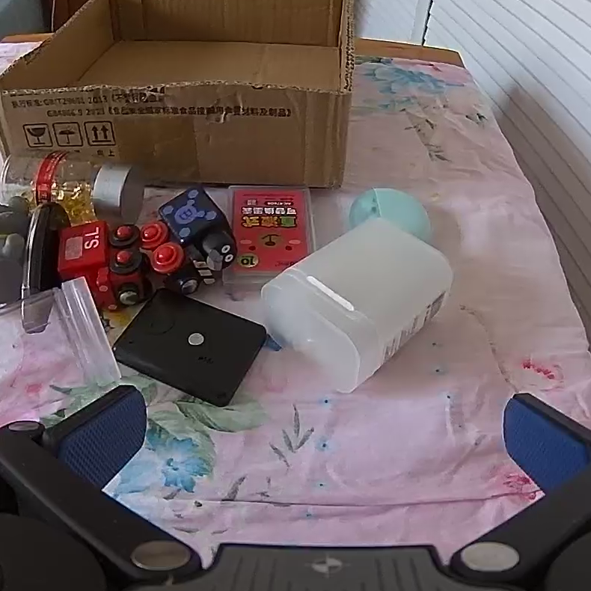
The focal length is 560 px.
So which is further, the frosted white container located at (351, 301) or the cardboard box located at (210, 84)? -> cardboard box
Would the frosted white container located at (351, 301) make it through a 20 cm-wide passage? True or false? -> True
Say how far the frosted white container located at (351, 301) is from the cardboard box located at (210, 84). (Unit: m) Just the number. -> 0.161
